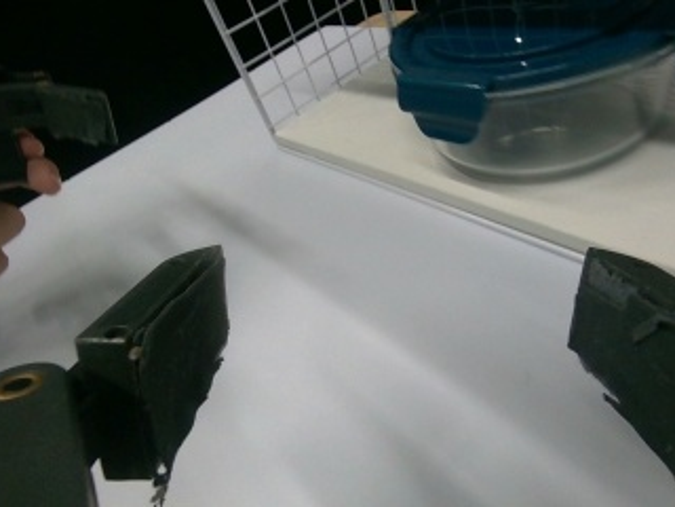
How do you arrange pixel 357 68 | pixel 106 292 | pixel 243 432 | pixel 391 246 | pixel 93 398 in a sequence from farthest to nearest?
pixel 357 68
pixel 106 292
pixel 391 246
pixel 243 432
pixel 93 398

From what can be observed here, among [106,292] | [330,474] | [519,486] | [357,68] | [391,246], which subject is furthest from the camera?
[357,68]

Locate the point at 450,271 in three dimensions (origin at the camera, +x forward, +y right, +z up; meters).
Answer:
(0.229, 0.057, -0.009)

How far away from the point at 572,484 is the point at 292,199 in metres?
0.24

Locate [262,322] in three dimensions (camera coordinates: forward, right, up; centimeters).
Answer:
(24.8, -4.0, -3.7)

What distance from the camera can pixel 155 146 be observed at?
494 millimetres

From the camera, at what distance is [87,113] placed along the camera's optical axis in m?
0.23

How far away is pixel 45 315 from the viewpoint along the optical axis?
1.060ft

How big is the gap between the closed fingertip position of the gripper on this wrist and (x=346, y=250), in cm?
15.6

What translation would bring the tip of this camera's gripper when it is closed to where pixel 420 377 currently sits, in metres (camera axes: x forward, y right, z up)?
(0.080, 0.022, -0.046)

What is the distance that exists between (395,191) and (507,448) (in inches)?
6.71

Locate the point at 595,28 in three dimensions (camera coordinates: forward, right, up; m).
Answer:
(0.188, 0.109, 0.095)

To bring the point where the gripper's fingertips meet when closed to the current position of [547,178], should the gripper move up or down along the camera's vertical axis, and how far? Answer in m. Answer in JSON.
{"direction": "up", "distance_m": 0.045}

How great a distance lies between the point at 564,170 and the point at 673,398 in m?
0.19

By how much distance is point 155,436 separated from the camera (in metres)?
0.07

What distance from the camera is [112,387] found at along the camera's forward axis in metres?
0.07

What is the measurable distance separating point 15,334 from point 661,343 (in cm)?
36.8

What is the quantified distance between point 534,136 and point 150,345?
201 mm

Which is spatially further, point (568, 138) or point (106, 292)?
point (106, 292)

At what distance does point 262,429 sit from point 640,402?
158 mm

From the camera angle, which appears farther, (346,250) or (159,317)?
(346,250)

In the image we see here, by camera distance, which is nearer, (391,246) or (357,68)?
(391,246)

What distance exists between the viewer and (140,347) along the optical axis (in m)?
0.07

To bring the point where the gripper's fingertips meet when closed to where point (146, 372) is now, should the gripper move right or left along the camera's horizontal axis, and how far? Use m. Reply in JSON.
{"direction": "left", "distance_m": 0.040}

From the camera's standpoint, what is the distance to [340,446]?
0.18m

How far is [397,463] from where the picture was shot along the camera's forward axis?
6.68 inches

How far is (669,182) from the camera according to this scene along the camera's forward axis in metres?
0.20
